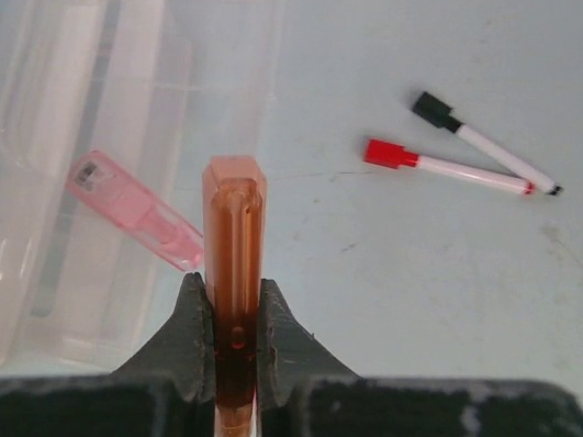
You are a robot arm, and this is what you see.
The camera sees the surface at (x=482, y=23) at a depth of 346 millimeters.
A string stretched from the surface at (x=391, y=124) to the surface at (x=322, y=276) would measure 114 millimeters.
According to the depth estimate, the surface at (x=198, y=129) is 336 millimeters from the camera.
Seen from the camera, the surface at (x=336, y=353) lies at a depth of 293 millimeters.
